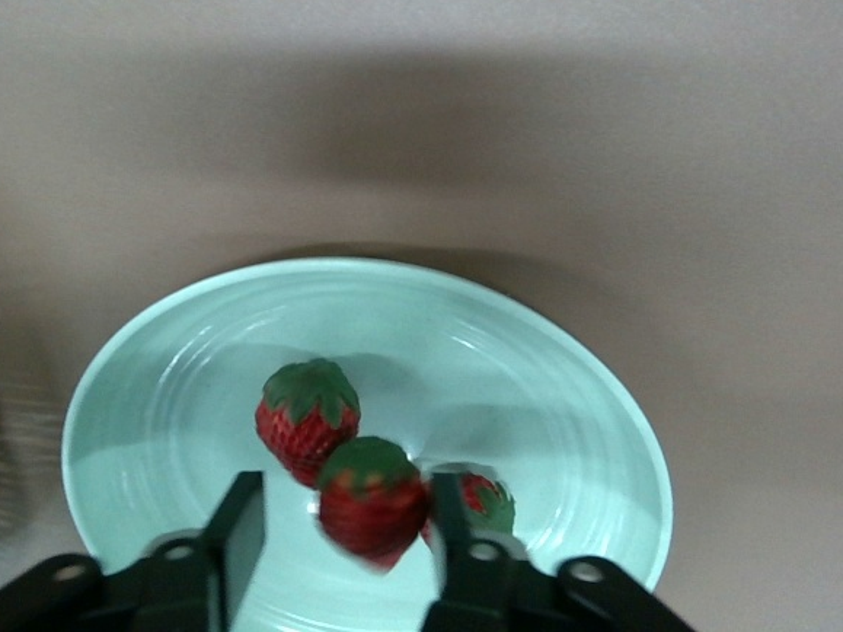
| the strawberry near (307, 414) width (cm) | 2.9 |
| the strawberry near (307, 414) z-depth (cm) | 15.5 |
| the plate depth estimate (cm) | 17.9 |
